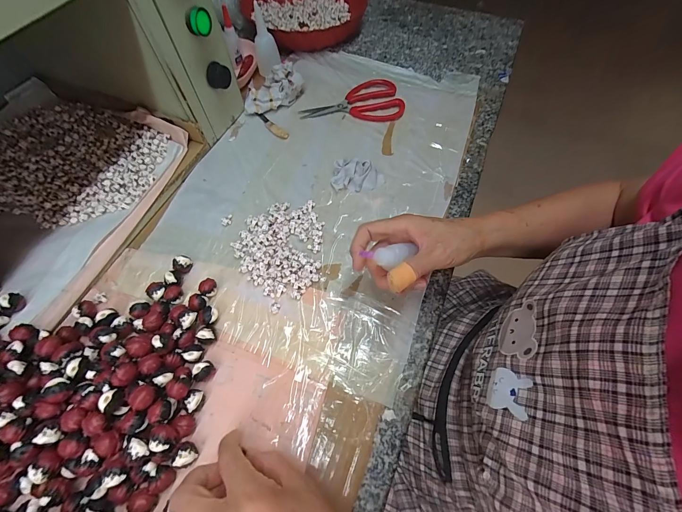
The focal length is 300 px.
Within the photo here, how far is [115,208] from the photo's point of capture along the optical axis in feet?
1.273

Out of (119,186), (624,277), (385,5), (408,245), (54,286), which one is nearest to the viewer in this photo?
(624,277)

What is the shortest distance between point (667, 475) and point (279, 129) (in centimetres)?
51.4

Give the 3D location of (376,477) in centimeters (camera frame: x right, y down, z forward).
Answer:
(3.2, 19.9, 27.3)

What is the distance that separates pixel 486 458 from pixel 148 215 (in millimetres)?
447

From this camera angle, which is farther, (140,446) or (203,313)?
(203,313)

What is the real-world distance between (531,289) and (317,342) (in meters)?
0.210

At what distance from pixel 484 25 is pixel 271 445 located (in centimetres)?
90.6

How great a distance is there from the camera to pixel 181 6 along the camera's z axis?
34.5cm

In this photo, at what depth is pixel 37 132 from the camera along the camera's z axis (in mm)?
449

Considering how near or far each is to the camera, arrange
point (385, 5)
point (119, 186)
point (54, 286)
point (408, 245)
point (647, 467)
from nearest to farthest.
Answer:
point (647, 467), point (408, 245), point (54, 286), point (119, 186), point (385, 5)

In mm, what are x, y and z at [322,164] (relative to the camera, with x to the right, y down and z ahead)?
(-27, -133, 443)

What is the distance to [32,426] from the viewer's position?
0.866 ft

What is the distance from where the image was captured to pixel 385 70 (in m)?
0.575

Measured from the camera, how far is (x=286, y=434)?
0.281m

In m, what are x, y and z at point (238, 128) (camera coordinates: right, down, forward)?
(-0.165, -0.205, 0.491)

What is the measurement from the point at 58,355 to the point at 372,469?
0.313 meters

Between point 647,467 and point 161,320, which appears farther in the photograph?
point 161,320

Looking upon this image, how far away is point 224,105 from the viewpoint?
0.469 m

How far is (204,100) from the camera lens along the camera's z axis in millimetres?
426

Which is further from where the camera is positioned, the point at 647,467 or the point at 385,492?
the point at 385,492

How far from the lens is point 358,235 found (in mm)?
296

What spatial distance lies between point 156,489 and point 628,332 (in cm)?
35.8
